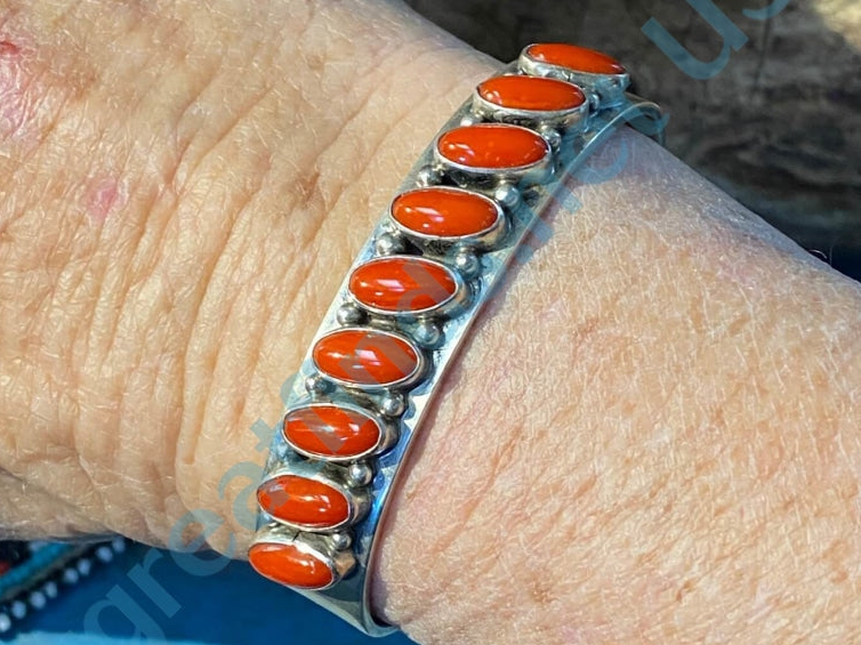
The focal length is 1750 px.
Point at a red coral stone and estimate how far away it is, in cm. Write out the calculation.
Pixel: (492, 146)
Edges: (439, 145), (548, 147)
Apparent size = sqrt((548 - 439)^2 + (147 - 145)^2) = 109 px
Real size: about 1.0 cm
Distance = focal length * real size / apparent size = 1750 * 1.0 / 109 = 16.1 cm
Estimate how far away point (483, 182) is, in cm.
15.9
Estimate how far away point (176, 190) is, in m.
0.170
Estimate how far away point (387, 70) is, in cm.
17.6
